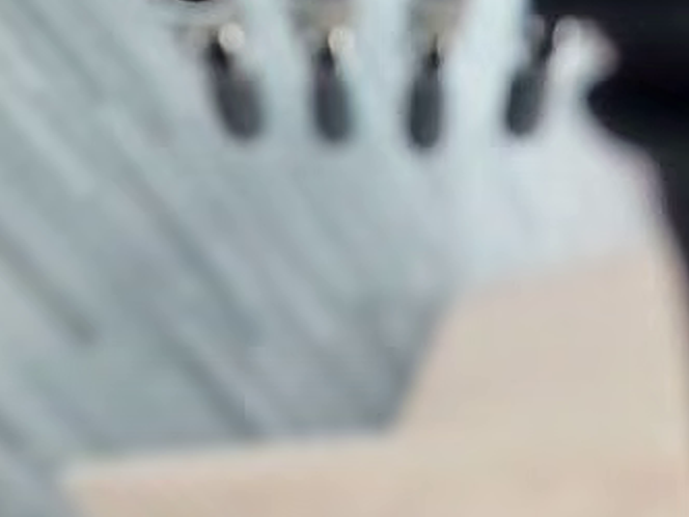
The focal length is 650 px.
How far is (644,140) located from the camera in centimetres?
6.6

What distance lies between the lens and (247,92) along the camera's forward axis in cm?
15.3

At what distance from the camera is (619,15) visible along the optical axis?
6.3cm

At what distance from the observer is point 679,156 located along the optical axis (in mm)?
63

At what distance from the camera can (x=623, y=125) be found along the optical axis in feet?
0.225

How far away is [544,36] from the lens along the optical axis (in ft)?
0.425
